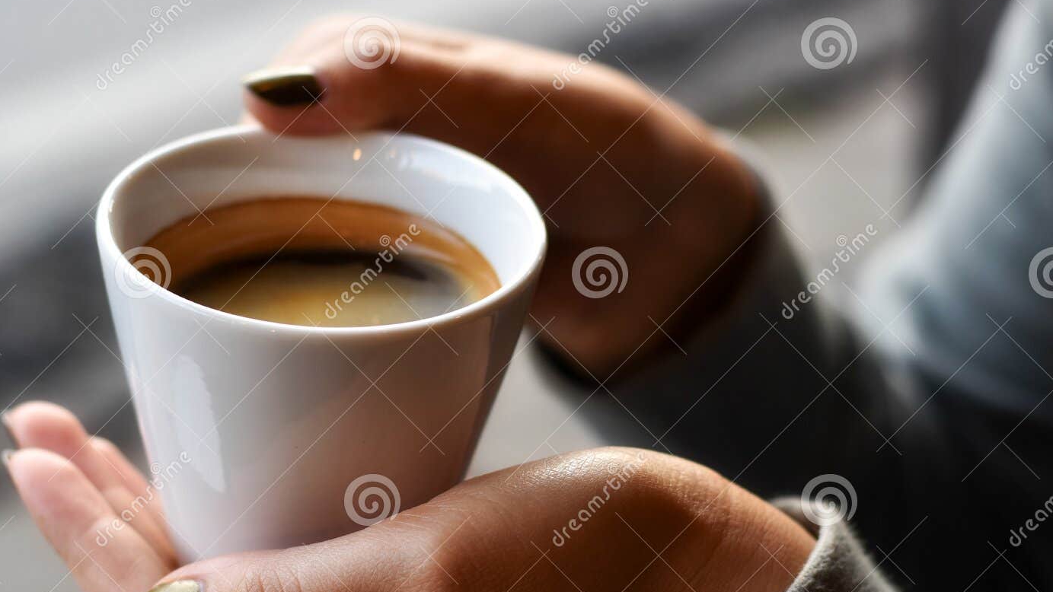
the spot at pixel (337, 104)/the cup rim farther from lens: The spot at pixel (337, 104).
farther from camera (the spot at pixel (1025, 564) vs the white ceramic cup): The spot at pixel (1025, 564).
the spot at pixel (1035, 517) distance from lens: 14.8 in.
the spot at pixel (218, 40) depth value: 14.5 in.
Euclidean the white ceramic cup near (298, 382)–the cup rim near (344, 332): 0.5 in.
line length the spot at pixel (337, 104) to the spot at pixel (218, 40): 3.0 in.
